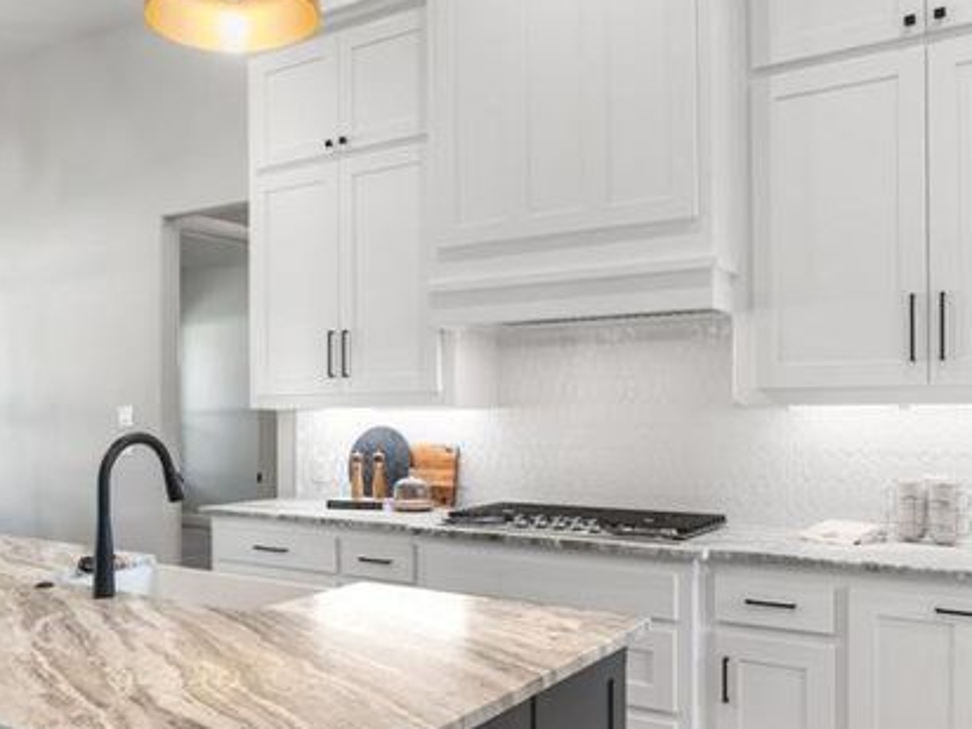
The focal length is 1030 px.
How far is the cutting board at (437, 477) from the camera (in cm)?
421.9
